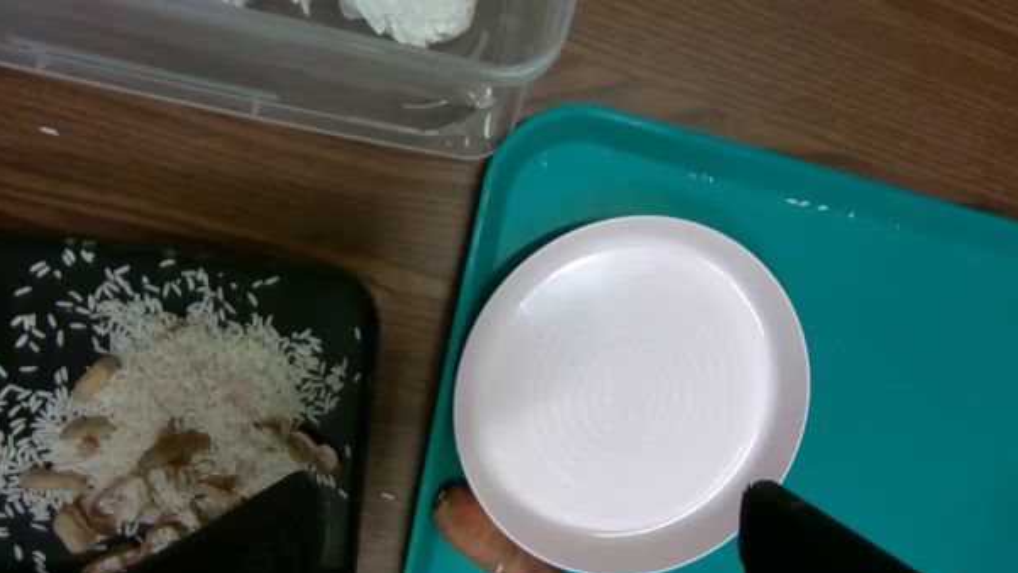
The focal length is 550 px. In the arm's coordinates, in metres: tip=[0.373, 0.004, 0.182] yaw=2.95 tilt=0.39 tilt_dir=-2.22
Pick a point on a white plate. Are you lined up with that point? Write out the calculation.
White plate: pixel (632, 383)
Where the gripper would land: (468, 339)
Offset right in the image ≈ 0.087 m
Offset up in the image ≈ -0.027 m
Image right, in the arm's axes = (cos(yaw), sin(yaw)) = (cos(2.95), sin(2.95)) = (-0.982, 0.190)
Image up, in the arm's axes = (-sin(yaw), cos(yaw)) = (-0.190, -0.982)
Move = offset right × image right + offset up × image up = 0.087 × (-0.982, 0.190) + (-0.027) × (-0.190, -0.982) = (-0.080, 0.043) m
Target = tip + move = (0.373, 0.004) + (-0.080, 0.043) = (0.293, 0.047) m
Length of the move = √((-0.080)² + 0.043²) = 0.091 m
Lined up (within 0.02 m)? 0.091 ≥ 0.02, so no
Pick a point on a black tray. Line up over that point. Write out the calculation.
Black tray: pixel (320, 302)
Where the gripper would land: (468, 339)
Offset right in the image ≈ -0.070 m
Offset up in the image ≈ 0.017 m
Image right, in the arm's axes = (cos(yaw), sin(yaw)) = (cos(2.95), sin(2.95)) = (-0.982, 0.190)
Image up, in the arm's axes = (-sin(yaw), cos(yaw)) = (-0.190, -0.982)
Move = offset right × image right + offset up × image up = -0.070 × (-0.982, 0.190) + 0.017 × (-0.190, -0.982) = (0.066, -0.030) m
Target = tip + move = (0.373, 0.004) + (0.066, -0.030) = (0.439, -0.026) m
Length of the move = √(0.066² + (-0.030)²) = 0.072 m
Lined up already (within 0.02 m)? 0.072 ≥ 0.02, so no
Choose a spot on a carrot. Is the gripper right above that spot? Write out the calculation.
Carrot: pixel (471, 533)
Where the gripper would land: (468, 339)
Offset right in the image ≈ 0.001 m
Offset up in the image ≈ -0.095 m
Image right, in the arm's axes = (cos(yaw), sin(yaw)) = (cos(2.95), sin(2.95)) = (-0.982, 0.190)
Image up, in the arm's axes = (-sin(yaw), cos(yaw)) = (-0.190, -0.982)
Move = offset right × image right + offset up × image up = 0.001 × (-0.982, 0.190) + (-0.095) × (-0.190, -0.982) = (0.017, 0.093) m
Target = tip + move = (0.373, 0.004) + (0.017, 0.093) = (0.390, 0.097) m
Length of the move = √(0.017² + 0.093²) = 0.095 m
Lined up (within 0.02 m)? 0.095 ≥ 0.02, so no
